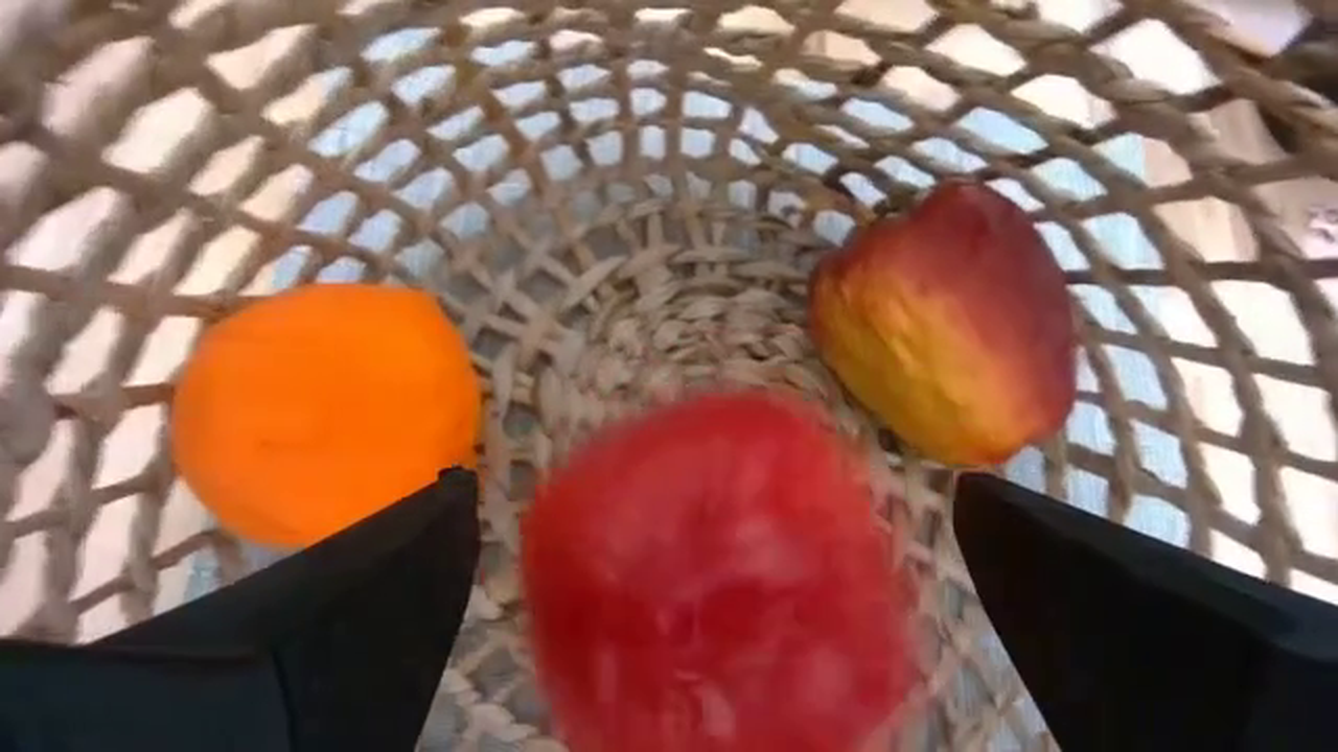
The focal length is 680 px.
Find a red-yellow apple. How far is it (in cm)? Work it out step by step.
Position in the image: (952, 314)
Edges: (885, 216), (1019, 450)
Apparent size = √((1019 − 885)² + (450 − 216)²) = 270 px
Physical size ≈ 8.0 cm
Distance = focal length × physical size / apparent size = 680 × 8.0 / 270 = 20.1 cm
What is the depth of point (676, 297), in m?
0.250
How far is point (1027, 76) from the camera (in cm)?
17.4
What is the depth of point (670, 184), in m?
0.262
